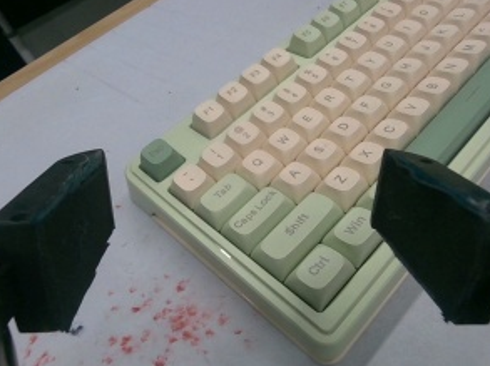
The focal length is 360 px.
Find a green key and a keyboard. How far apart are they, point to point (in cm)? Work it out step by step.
Green key: at (303, 226), depth ~ 15.0 cm
Keyboard: at (422, 74), depth ~ 19.5 cm
Difference in the image plane ~ 10.8 cm
Depth difference = 19.5 - 15.0 = 4.5 cm
Distance = sqrt(difference in the image plane**2 + depth difference**2) = sqrt(10.8**2 + 4.5**2) = 11.7 cm
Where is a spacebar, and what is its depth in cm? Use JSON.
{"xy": [447, 132], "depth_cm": 16.4}
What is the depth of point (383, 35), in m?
0.220
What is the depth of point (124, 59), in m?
0.354
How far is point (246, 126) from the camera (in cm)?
19.1
